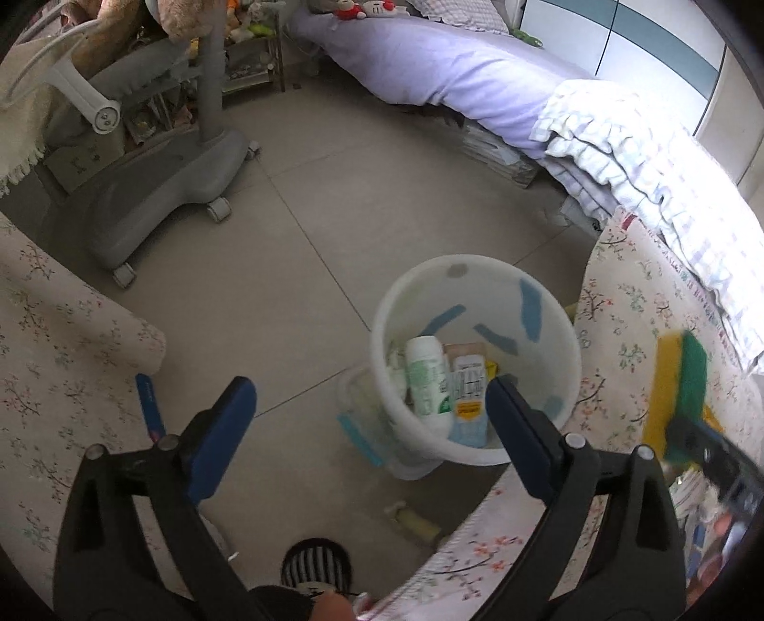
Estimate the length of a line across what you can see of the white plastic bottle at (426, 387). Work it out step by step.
True span ≈ 3.7 cm
Endpoints: (411, 391), (448, 384)
Span in the image = √((448 - 411)² + (391 - 384)²) = 38 px
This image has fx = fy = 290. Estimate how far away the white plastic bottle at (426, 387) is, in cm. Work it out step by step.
Depth = focal length × true span / span in the image = 290 × 3.7 / 38 = 28.2 cm
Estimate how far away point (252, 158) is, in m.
0.81
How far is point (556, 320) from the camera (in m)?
0.23
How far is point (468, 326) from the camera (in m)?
0.34
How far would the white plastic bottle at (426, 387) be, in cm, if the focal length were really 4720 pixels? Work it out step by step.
Depth = focal length × true span / span in the image = 4720 × 3.7 / 38 = 459.6 cm
